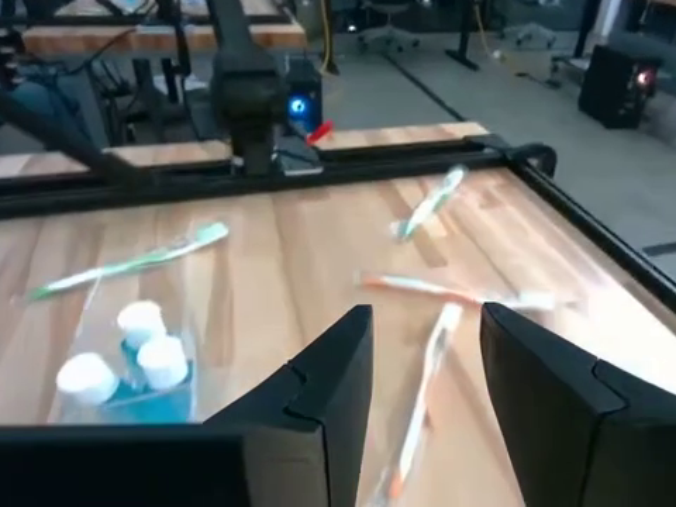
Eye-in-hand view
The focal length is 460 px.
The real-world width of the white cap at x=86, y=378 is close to 2.9 cm.
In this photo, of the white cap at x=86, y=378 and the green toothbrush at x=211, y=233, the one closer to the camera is the white cap.
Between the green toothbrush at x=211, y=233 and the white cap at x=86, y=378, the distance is 27.5 cm.
